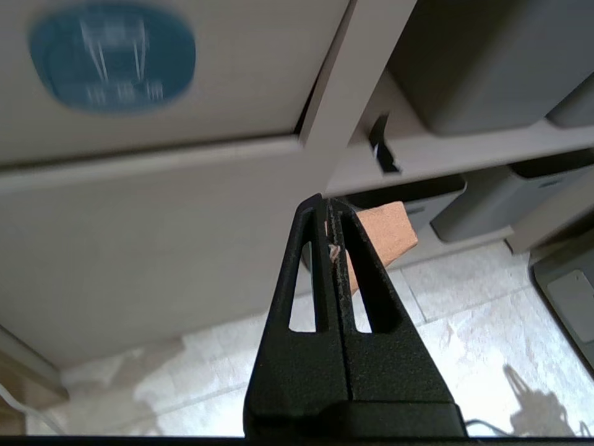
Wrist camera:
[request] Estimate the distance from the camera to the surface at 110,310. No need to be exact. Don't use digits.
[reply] Five hundred ninety-two millimetres.
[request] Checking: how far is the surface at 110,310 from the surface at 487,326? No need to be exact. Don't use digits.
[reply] Eight hundred eighty-nine millimetres.
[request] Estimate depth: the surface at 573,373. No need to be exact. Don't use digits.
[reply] One thousand twenty millimetres.
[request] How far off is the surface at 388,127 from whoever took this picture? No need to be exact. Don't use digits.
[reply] Six hundred twenty-seven millimetres.
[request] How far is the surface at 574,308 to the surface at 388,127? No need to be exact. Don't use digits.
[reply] Seven hundred ninety-eight millimetres.
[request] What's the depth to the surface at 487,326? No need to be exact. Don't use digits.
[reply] One thousand twenty-nine millimetres.
